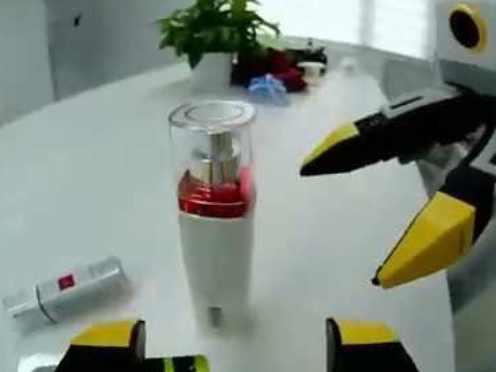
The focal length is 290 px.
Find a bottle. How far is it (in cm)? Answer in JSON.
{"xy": [209, 131], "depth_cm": 12.0}
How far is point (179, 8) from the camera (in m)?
2.03
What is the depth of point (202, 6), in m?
0.77
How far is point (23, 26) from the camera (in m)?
1.68
